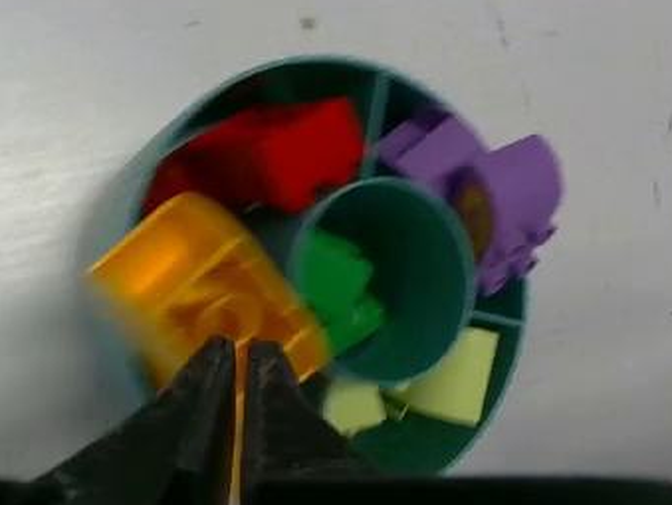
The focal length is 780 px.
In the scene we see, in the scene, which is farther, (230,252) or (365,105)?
(365,105)

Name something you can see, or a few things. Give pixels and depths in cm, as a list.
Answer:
- orange brick [195,292]: 18.9 cm

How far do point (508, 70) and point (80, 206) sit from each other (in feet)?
0.749

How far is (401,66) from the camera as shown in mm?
377

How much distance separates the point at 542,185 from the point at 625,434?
0.237 m

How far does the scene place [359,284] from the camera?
24.3cm

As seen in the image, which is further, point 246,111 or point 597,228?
point 597,228

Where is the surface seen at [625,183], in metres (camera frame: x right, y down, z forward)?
(0.158, -0.038, 0.441)

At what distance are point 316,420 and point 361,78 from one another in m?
0.181

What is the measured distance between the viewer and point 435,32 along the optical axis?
0.387m

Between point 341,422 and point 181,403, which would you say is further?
point 341,422

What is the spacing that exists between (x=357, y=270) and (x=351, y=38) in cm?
16.1

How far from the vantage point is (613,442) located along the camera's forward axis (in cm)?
42.7

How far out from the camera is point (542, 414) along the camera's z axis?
0.406m

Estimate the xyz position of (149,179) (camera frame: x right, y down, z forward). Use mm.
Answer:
(-55, -21, 225)

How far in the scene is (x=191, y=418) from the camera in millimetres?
98

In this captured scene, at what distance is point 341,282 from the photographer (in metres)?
0.241

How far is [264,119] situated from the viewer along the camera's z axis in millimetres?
230
